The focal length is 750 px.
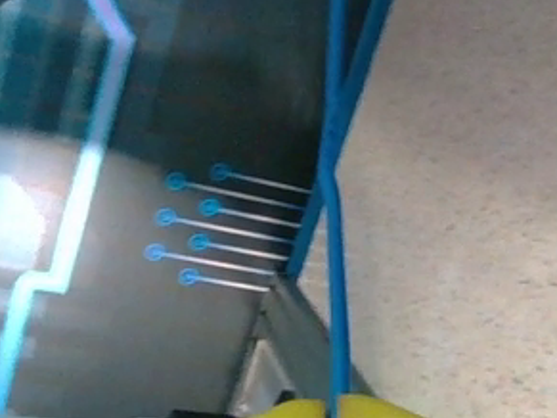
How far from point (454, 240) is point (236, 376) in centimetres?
39.0

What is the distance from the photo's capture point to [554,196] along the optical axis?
404mm

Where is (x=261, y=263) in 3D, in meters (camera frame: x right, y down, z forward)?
(-0.017, 0.054, 0.769)

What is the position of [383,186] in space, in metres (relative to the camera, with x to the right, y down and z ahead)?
(0.084, -0.018, 0.592)

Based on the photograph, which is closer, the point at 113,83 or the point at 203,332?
the point at 113,83

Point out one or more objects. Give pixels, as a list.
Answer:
- blue cable (330, 175)

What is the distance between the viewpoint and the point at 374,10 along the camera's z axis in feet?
2.243

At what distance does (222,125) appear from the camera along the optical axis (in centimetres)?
70.9

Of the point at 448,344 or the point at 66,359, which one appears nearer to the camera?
the point at 448,344

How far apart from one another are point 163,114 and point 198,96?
0.115ft

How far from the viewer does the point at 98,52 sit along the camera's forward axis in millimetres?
656

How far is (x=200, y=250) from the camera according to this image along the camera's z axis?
2.445 ft

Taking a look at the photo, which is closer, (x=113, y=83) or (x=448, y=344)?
(x=448, y=344)

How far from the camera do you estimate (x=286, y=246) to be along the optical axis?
2.527ft

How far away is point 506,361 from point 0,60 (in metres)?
0.472

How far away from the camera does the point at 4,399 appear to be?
743 millimetres

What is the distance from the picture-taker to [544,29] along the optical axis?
43.9cm

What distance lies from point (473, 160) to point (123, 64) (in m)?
0.335
